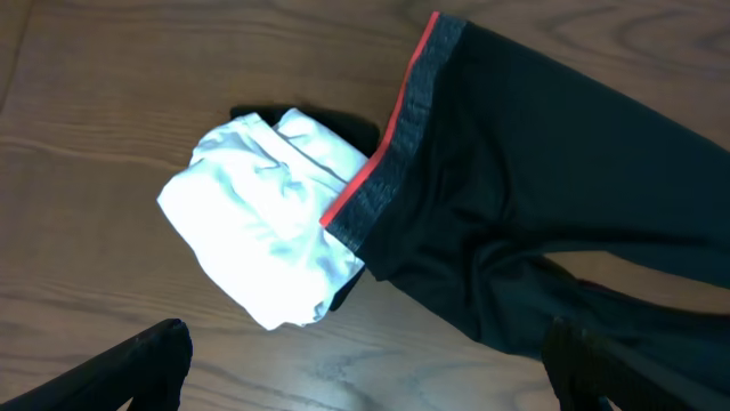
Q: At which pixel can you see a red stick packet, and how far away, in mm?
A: I can't tell, because I don't see any red stick packet.
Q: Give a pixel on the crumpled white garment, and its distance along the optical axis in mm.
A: 268,247, 377 mm
